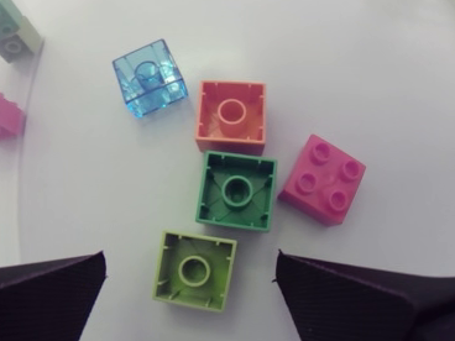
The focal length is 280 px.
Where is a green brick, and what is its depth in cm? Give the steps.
Pixel: (197, 256)
Edge pixels: (158, 265), (230, 277)
Size in pixels = sqrt((230 - 158)**2 + (277 - 265)**2) = 73 px
True size ~ 3.2 cm
Depth = focal length * true size / size in pixels = 280 * 3.2 / 73 = 12.3 cm
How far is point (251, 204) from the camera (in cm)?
12.3
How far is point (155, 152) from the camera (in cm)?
15.0
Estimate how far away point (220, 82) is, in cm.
12.6
